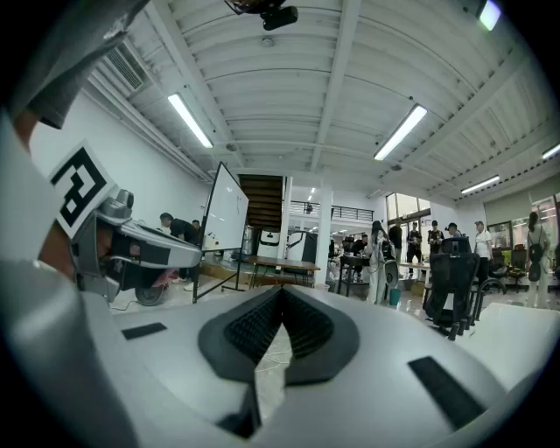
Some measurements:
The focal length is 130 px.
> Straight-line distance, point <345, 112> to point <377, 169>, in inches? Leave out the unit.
70.4
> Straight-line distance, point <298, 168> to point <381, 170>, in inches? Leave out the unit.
79.2
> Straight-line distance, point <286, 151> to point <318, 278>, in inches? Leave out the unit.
110.1
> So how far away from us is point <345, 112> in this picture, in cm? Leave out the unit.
151.9
